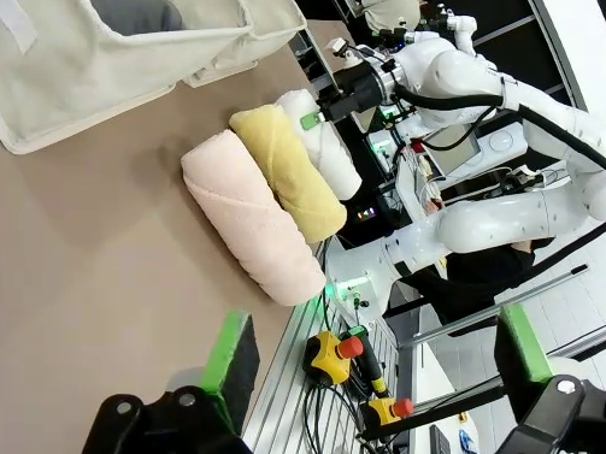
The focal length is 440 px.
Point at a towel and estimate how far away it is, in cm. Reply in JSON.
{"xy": [224, 180], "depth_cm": 43.4}
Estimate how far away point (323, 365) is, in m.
0.75
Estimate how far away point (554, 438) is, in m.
0.08
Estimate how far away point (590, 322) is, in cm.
286.0
